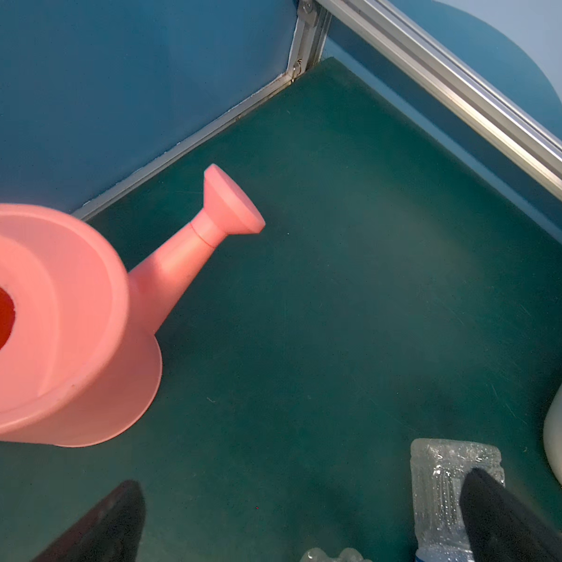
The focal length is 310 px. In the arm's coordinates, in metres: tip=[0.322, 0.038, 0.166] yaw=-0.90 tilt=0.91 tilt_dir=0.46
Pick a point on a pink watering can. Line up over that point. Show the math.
Pink watering can: at (8, 322)
Where the gripper would land: (237, 467)
Offset right in the picture: about -0.110 m
Offset up in the picture: about 0.056 m
Picture right, in the arm's axes = (cos(yaw), sin(yaw)) = (cos(-0.90), sin(-0.90)) = (0.622, -0.783)
Picture up, in the arm's axes = (-sin(yaw), cos(yaw)) = (0.783, 0.622)
Move = offset right * picture right + offset up * picture up = -0.110 * (0.622, -0.783) + 0.056 * (0.783, 0.622) = (-0.025, 0.121) m
New position = tip + move = (0.322, 0.038) + (-0.025, 0.121) = (0.297, 0.159) m
Distance to move = sqrt((-0.025)^2 + 0.121^2) = 0.124 m
Lined up before the move (within 0.02 m)? 0.124 >= 0.02, so no
